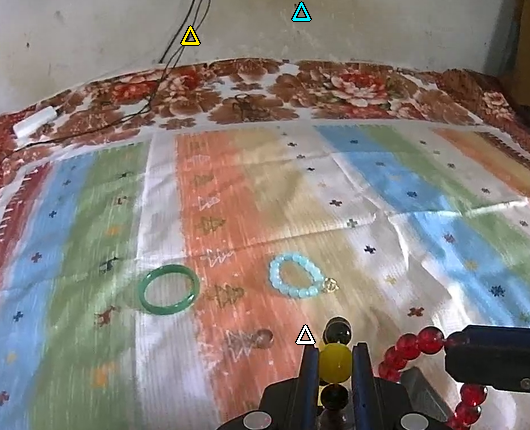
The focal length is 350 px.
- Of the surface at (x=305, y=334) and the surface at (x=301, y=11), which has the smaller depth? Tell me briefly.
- Closer: the surface at (x=305, y=334)
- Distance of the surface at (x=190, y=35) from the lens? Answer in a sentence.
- It's roughly 0.99m from the lens.
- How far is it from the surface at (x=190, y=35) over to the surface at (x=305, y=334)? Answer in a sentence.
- I'd say 0.99m.
